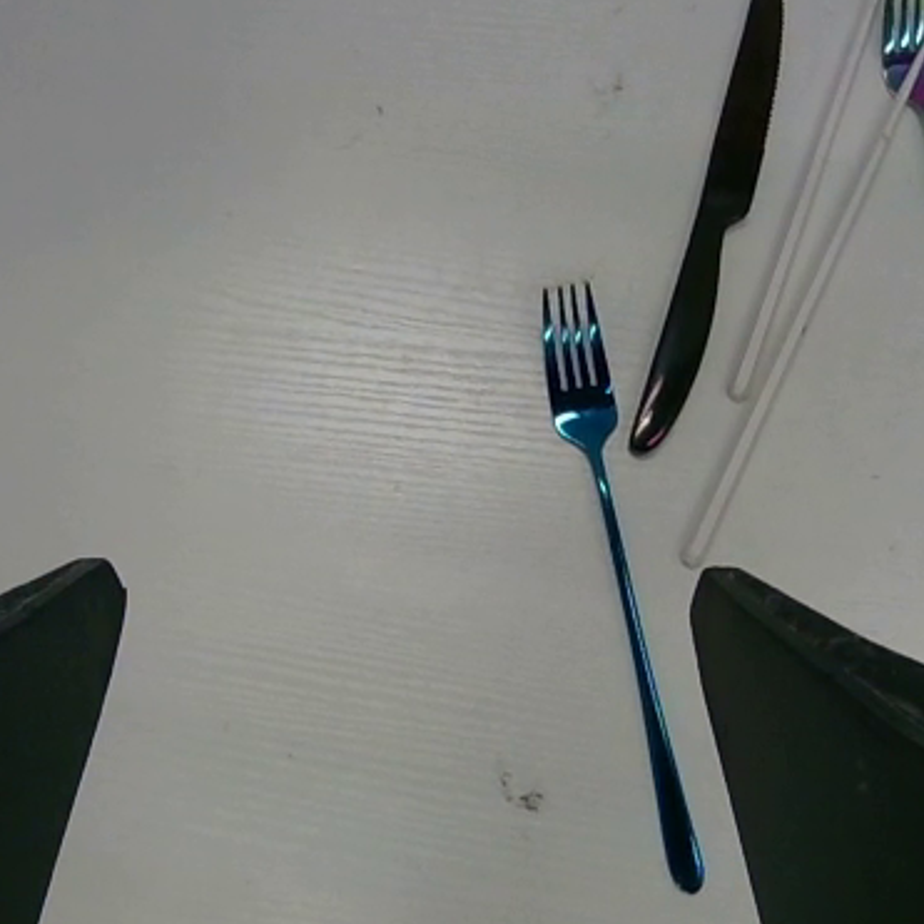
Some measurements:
- Reading the photo row by row from the bottom, which of the black knife near x=713, y=210 or the blue fork near x=626, y=584 would you reach first?
- The blue fork
- When a scanner sweeps this picture from top to bottom, does it reach the black knife near x=713, y=210 later than the blue fork near x=626, y=584?
- No
- Would the blue fork near x=626, y=584 have to move leftward in the picture to reach its centre?
- Yes
- I want to add a text label beside the blue fork near x=626, y=584 on its side facing the gripper. Should it go to the right or left of the blue fork near x=626, y=584?
- Left
- Suppose the image were accidentally flipped left-to-right. On which side of centre would the black knife near x=713, y=210 then be, left or right?
- Left
